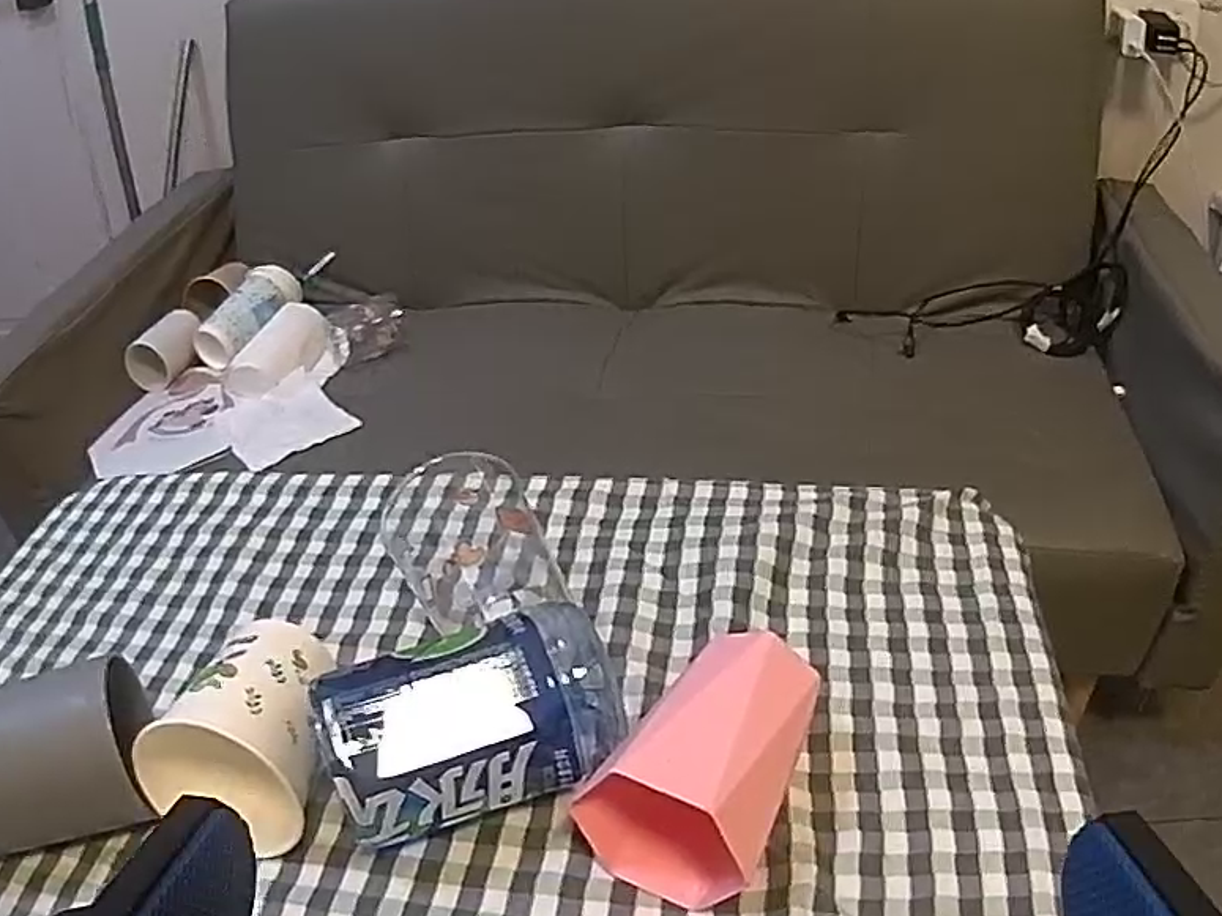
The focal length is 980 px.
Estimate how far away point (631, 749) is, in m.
0.318
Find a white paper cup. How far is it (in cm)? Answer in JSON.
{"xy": [160, 349], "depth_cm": 108.2}
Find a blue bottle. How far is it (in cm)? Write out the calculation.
Position in the image: (467, 726)
Edges: (327, 770), (614, 676)
Size in the image = sqrt((614 - 327)**2 + (770 - 676)**2) = 302 px
Actual size ~ 10.8 cm
Distance = focal length * actual size / size in the image = 980 * 10.8 / 302 = 35.0 cm
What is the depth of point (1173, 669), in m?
0.885
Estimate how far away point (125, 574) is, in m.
0.492
